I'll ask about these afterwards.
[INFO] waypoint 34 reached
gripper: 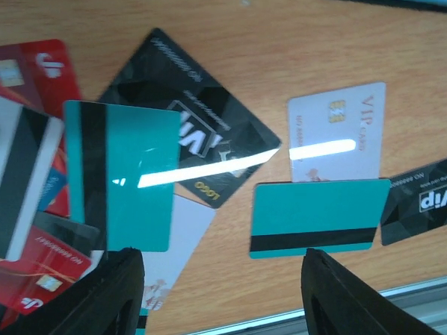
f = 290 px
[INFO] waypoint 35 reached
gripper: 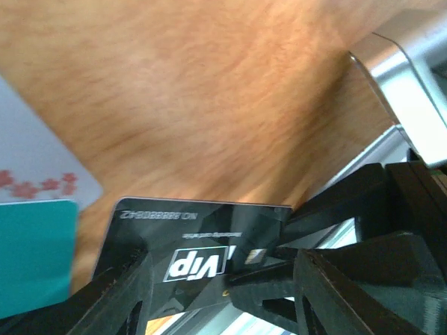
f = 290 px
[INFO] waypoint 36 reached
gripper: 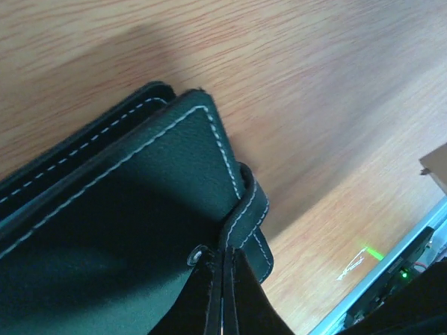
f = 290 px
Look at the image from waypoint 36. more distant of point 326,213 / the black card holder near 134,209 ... point 326,213
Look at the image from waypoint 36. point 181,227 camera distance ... 0.08m
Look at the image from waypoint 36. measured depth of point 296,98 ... 0.12m
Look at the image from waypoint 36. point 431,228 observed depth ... 0.44m
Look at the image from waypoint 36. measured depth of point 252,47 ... 0.09m
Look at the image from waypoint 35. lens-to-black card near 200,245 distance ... 0.11m
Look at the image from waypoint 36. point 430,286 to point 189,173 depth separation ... 0.04m
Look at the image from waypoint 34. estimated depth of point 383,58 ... 0.15m
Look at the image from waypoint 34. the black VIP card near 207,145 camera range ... 0.15m
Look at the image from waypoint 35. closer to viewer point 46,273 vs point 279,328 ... point 46,273
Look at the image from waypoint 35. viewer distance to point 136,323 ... 0.09m
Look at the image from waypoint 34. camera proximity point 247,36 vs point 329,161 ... point 247,36
